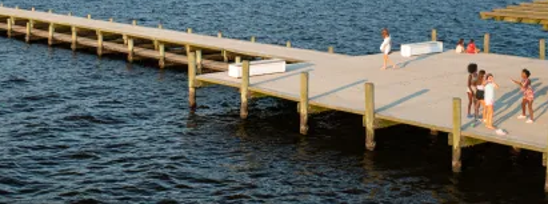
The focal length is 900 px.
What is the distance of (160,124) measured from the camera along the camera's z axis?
32.0m

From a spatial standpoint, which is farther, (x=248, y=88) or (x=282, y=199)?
(x=248, y=88)

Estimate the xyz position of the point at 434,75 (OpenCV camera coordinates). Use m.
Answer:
(5.70, -0.95, 32.08)

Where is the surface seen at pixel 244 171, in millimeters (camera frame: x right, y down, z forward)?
(-841, 1991, 25943)

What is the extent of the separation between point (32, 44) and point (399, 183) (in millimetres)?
33823

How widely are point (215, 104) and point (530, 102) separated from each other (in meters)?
14.4

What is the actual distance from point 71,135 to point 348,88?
9.48 metres

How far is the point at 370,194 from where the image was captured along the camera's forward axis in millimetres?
23655

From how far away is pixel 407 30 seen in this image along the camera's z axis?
68.8 m

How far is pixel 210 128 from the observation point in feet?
102

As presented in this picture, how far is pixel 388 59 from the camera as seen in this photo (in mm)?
35773

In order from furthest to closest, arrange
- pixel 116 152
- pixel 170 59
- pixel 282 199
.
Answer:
pixel 170 59, pixel 116 152, pixel 282 199

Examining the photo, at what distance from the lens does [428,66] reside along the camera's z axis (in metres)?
34.3

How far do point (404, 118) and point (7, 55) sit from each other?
29847 mm

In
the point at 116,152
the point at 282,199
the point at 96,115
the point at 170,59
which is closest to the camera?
the point at 282,199

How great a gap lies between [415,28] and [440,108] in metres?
44.2

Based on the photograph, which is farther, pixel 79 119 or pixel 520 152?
pixel 79 119

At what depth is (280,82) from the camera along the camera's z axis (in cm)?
3129

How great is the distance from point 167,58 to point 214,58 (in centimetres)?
224

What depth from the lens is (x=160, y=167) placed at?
26.4 m

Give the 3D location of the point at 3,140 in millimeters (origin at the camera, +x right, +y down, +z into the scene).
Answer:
(-8888, 1269, 29755)

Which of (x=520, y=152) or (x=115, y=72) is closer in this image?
(x=520, y=152)

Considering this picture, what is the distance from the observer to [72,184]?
973 inches
